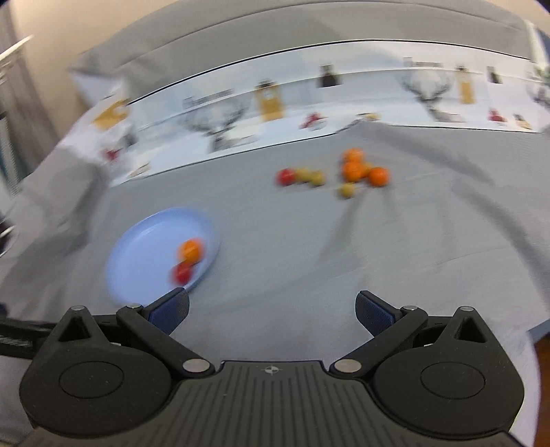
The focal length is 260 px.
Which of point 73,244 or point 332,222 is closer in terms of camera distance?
point 332,222

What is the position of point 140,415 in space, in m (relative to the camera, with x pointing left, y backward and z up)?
(0.026, -0.036, -0.036)

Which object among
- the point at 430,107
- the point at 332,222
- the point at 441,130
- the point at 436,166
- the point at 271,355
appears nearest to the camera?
the point at 271,355

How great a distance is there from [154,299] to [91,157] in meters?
0.430

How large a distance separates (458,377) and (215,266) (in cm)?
33.8

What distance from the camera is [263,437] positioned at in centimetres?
3.5

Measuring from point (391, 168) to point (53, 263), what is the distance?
0.659m

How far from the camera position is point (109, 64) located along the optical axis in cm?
51.0

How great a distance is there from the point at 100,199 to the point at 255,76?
494 mm

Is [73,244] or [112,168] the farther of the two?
[112,168]

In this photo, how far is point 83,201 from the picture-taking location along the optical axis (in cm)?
45.0

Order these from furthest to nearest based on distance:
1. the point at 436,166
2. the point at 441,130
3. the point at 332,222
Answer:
the point at 441,130 → the point at 436,166 → the point at 332,222

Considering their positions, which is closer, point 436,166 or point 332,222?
point 332,222

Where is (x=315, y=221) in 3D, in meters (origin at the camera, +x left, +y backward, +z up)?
(-0.063, -0.382, 0.014)

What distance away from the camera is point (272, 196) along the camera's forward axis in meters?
0.442

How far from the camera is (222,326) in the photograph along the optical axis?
28.9 cm

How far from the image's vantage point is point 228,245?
382 millimetres

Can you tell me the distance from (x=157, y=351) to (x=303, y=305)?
238 millimetres

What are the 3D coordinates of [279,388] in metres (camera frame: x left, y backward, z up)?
(-0.002, -0.050, -0.035)

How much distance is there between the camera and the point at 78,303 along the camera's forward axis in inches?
13.42

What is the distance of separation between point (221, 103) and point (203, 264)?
1.534 ft

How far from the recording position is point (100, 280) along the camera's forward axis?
0.371m

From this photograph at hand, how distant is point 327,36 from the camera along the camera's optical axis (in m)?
0.500
